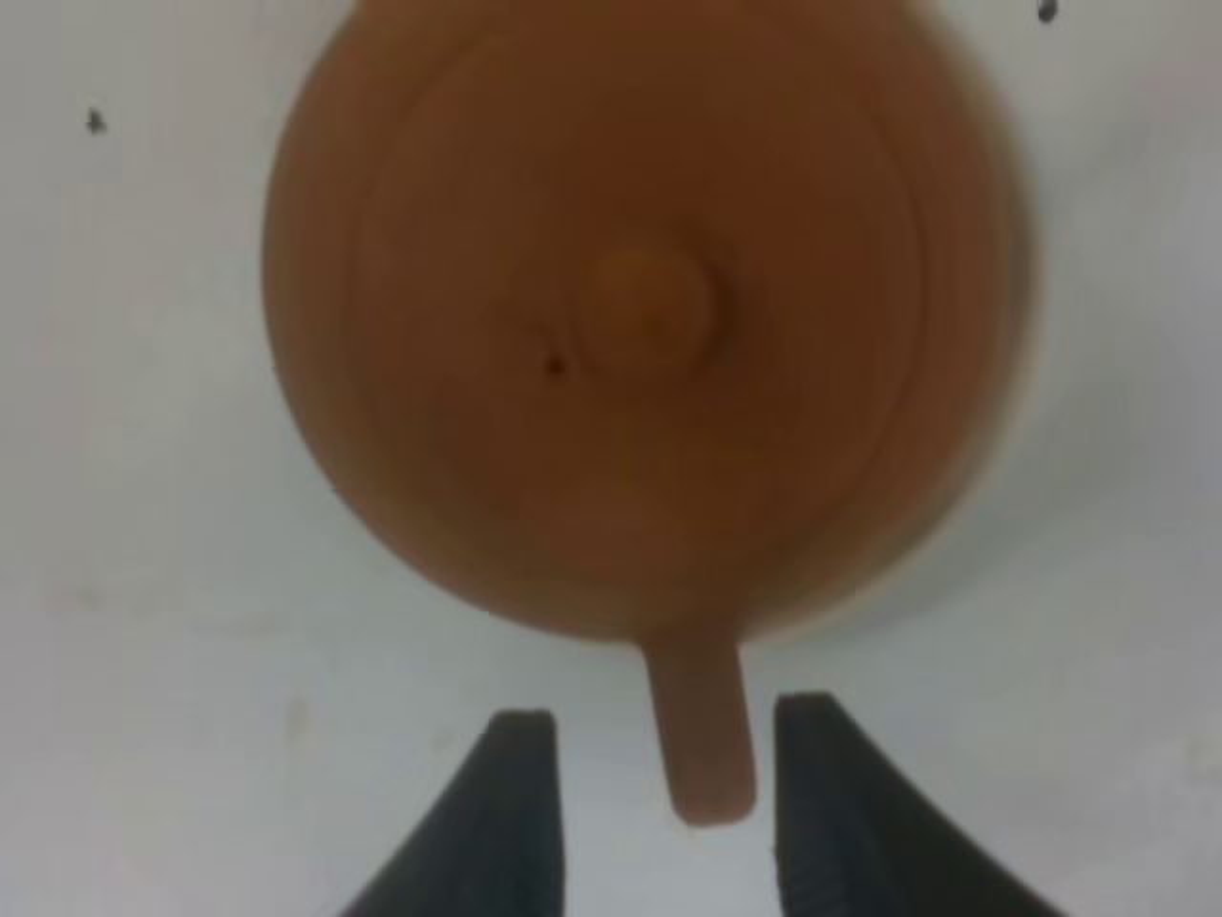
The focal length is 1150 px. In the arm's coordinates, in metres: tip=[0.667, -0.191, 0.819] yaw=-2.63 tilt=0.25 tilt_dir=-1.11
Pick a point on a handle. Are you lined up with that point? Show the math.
Handle: at (694, 663)
Where the gripper would land: (630, 599)
Gap right in the image ≈ 0.011 m
Gap up in the image ≈ -0.012 m
Image right, in the arm's axes = (cos(yaw), sin(yaw)) = (cos(-2.63), sin(-2.63)) = (-0.872, -0.490)
Image up, in the arm's axes = (-sin(yaw), cos(yaw)) = (0.490, -0.872)
Move = gap right * image right + gap up * image up = 0.011 * (-0.872, -0.490) + (-0.012) * (0.490, -0.872) = (-0.015, 0.005) m
Target = tip + move = (0.667, -0.191) + (-0.015, 0.005) = (0.652, -0.186) m
Distance to move = sqrt((-0.015)^2 + 0.005^2) = 0.016 m
Lined up (within 0.02 m)? 0.016 < 0.02, so yes
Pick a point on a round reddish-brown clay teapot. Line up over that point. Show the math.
Round reddish-brown clay teapot: at (566, 253)
Where the gripper would land: (630, 599)
Gap right in the image ≈ -0.010 m
Gap up in the image ≈ 0.054 m
Image right, in the arm's axes = (cos(yaw), sin(yaw)) = (cos(-2.63), sin(-2.63)) = (-0.872, -0.490)
Image up, in the arm's axes = (-sin(yaw), cos(yaw)) = (0.490, -0.872)
Move = gap right * image right + gap up * image up = -0.010 * (-0.872, -0.490) + 0.054 * (0.490, -0.872) = (0.035, -0.042) m
Target = tip + move = (0.667, -0.191) + (0.035, -0.042) = (0.702, -0.233) m
Distance to move = sqrt(0.035^2 + (-0.042)^2) = 0.055 m
Lined up before the move (within 0.02 m)? 0.055 >= 0.02, so no
